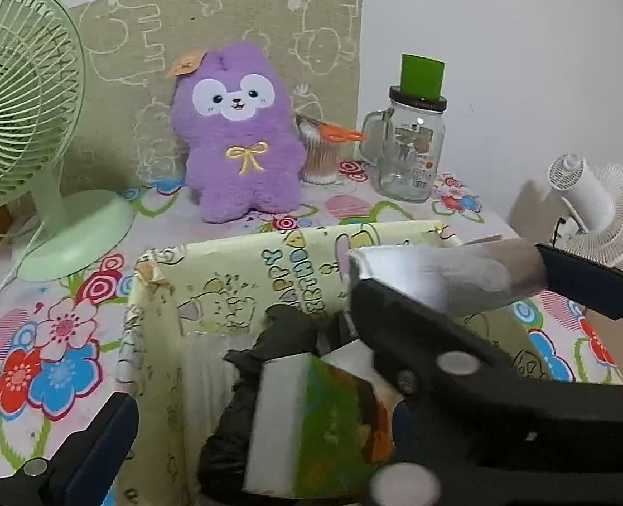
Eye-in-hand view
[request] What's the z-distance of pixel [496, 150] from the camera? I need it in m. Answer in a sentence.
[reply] The depth of pixel [496, 150] is 0.602 m.
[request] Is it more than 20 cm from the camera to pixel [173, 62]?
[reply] Yes.
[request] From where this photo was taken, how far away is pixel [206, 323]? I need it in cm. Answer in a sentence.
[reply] The depth of pixel [206, 323] is 21.1 cm.
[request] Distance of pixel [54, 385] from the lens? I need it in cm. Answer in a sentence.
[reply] The distance from the camera to pixel [54, 385] is 19.8 cm.
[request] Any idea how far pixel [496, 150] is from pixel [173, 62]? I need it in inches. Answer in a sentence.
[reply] The distance of pixel [496, 150] from pixel [173, 62] is about 23.3 in.
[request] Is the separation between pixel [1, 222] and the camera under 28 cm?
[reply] No.
